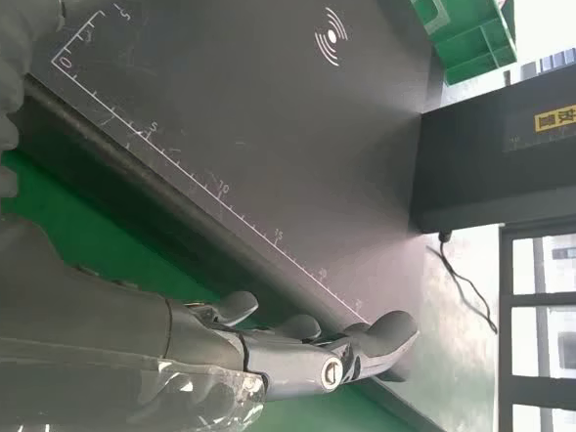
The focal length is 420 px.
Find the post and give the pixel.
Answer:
(567, 145)

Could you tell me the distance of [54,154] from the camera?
0.205 metres

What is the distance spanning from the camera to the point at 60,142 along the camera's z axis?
0.628 feet

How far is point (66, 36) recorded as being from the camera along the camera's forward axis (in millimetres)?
181

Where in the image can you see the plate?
(282, 145)

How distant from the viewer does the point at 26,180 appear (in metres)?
0.219

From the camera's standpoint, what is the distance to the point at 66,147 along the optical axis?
0.193 meters
